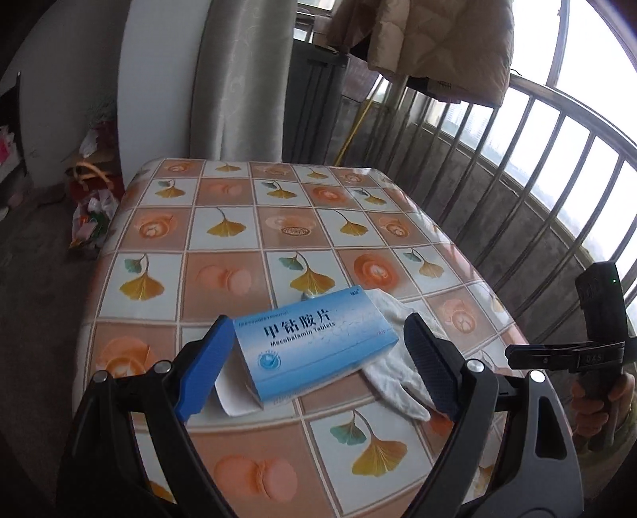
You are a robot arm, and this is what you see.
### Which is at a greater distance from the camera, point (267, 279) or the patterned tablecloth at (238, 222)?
The patterned tablecloth at (238, 222).

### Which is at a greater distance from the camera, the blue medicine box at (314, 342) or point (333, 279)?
Point (333, 279).

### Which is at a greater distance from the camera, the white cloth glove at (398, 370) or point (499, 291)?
Point (499, 291).

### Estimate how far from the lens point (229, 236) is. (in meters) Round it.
0.30 m.

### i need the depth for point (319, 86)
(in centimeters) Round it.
75 cm.

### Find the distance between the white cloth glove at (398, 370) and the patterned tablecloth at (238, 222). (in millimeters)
274 mm.

